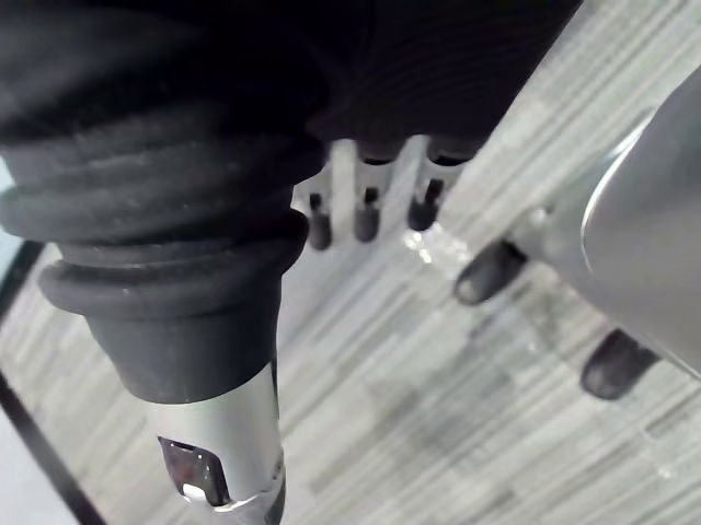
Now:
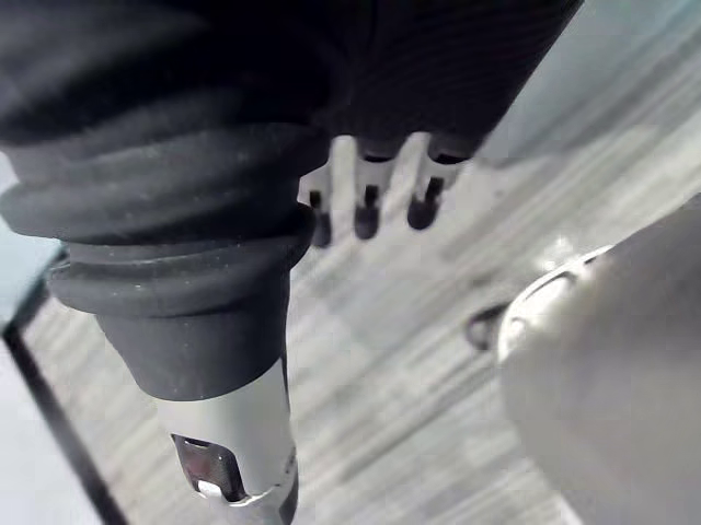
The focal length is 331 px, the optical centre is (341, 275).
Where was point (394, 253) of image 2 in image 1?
hidden
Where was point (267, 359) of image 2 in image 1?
on the gripper
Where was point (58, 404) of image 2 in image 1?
[26, 412]
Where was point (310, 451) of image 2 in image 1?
hidden
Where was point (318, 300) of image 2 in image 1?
hidden
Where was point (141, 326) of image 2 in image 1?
on the gripper
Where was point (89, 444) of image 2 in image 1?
[58, 445]
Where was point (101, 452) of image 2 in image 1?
[69, 450]
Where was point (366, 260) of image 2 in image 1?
hidden
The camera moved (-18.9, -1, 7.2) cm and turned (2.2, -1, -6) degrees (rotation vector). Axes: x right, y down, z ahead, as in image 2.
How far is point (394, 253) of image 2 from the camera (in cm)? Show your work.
Match in image 1: hidden, so can't triangulate
Estimated depth ≈ 63.7 cm
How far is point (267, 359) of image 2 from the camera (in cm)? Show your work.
Match in image 1: it moves with the camera, so can't triangulate
Estimated depth ≈ 7.8 cm
